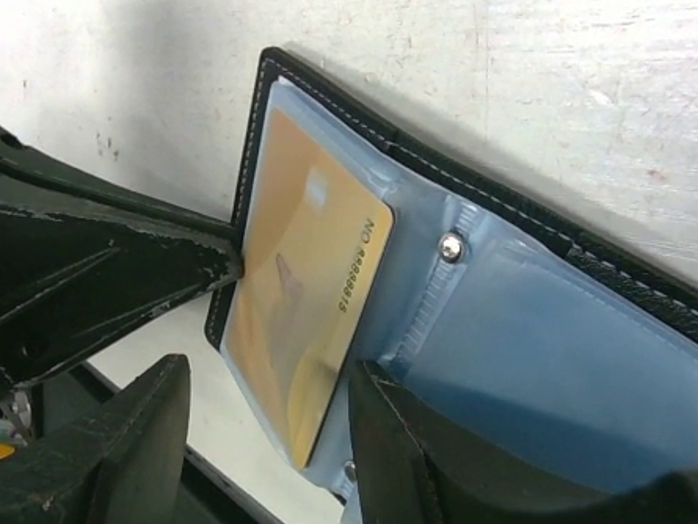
From the lens, the tan credit card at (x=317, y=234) is about 15.3 cm away.
Right now, the card holder at (x=588, y=363) is 7.1 cm from the gripper tips.
The lateral offset of the tan credit card from the gripper fingertips is 1.2 cm right.
